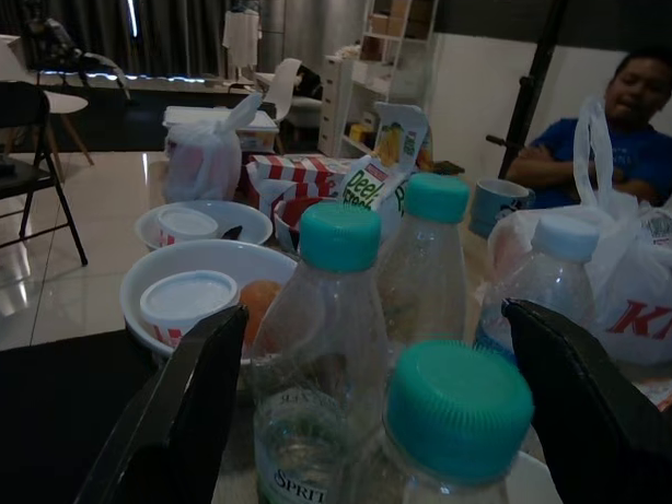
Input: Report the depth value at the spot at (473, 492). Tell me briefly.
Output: 8.6 centimeters, roughly.
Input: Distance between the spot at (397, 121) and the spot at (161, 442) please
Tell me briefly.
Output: Best guess: 35.2 centimeters.
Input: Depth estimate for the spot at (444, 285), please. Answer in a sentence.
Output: It's about 21.8 centimeters away.
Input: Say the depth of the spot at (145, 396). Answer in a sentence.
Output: I'd estimate 7.1 centimeters.
